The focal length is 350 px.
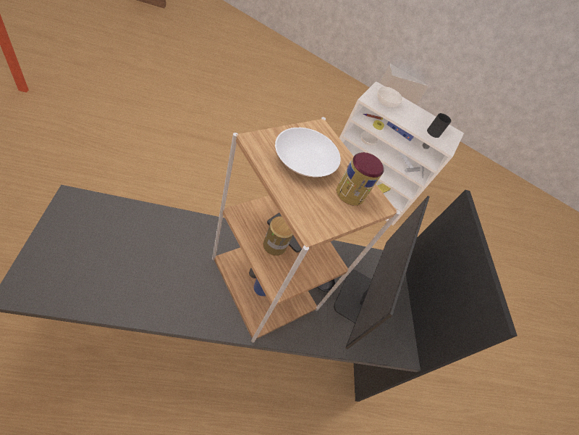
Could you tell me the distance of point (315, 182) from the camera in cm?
85.8

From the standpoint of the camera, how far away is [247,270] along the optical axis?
1.38 meters

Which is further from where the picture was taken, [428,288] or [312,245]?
[428,288]

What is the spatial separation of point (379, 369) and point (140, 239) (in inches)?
47.13

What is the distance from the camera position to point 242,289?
132.2cm

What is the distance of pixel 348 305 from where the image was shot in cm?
140.6

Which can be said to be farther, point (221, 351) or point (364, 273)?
point (221, 351)

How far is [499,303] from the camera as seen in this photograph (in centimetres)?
103.7

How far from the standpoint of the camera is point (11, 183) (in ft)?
6.64

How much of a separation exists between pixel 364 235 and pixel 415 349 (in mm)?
1160

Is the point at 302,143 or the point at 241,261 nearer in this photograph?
the point at 302,143

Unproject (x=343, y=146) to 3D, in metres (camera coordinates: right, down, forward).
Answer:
(0.147, -0.194, 0.966)

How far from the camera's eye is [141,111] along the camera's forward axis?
2.62 metres

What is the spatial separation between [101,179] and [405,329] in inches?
75.92

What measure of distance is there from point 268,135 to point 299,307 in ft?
2.31

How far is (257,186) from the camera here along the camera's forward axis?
2.48 m

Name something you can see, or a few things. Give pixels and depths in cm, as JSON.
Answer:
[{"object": "bowl", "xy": [307, 152], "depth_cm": 90.7}, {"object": "can", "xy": [360, 178], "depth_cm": 77.1}, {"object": "monitor", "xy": [381, 281], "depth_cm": 123.7}]

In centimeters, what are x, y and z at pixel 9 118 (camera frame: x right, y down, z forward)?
(-180.2, -63.6, 228.0)
